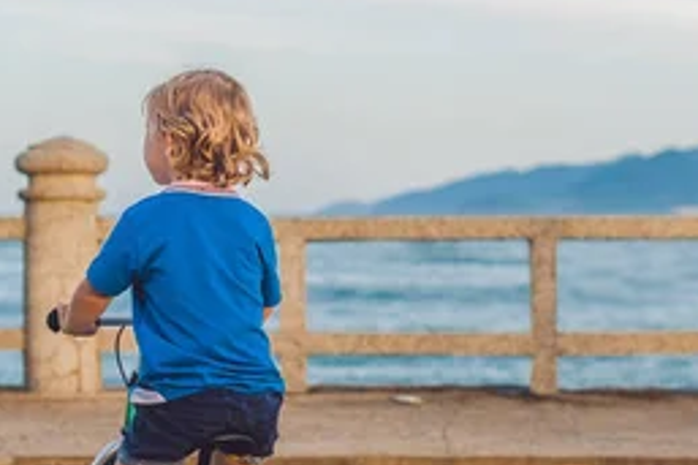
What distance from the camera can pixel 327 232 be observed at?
11627 millimetres

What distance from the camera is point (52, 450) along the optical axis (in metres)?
9.21

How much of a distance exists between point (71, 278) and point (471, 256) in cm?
6178

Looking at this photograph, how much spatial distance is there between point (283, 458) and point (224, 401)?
4.13 m

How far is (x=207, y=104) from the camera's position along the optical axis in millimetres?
4993

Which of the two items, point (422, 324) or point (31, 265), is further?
point (422, 324)

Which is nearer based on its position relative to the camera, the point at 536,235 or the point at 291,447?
the point at 291,447

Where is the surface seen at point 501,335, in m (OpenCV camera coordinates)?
(0.98, 0.67, 11.73)

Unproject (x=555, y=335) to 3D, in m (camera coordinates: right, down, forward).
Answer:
(1.31, 0.66, 11.53)

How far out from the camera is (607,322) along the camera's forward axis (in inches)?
1634

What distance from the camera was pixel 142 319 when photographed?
16.6 ft

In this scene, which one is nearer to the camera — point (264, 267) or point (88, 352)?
point (264, 267)

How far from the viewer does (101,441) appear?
945cm

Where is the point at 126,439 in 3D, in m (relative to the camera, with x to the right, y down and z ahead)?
(-0.64, 0.59, 5.19)

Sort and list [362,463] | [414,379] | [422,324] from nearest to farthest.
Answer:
1. [362,463]
2. [414,379]
3. [422,324]

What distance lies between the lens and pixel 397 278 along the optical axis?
186ft

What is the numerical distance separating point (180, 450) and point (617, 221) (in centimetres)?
706

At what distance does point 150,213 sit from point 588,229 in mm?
6999

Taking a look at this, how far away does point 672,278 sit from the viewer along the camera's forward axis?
5848cm

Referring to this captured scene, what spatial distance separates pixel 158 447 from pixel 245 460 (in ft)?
0.93

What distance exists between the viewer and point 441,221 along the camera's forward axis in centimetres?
1216

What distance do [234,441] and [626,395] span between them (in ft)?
22.7

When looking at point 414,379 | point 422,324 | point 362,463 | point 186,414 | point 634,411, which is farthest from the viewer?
point 422,324
